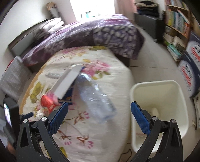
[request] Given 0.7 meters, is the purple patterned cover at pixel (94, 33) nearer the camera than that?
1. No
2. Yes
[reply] 2.
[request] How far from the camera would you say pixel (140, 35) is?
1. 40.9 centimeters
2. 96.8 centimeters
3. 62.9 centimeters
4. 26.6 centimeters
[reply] 1.
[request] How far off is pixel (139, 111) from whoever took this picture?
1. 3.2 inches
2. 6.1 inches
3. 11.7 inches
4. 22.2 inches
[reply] 1.
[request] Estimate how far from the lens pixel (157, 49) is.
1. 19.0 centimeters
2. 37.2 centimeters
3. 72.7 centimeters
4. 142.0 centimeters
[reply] 3.
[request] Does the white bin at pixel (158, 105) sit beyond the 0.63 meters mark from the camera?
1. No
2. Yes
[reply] 1.
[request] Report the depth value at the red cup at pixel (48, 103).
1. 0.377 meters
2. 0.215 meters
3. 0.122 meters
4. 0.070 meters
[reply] 2.
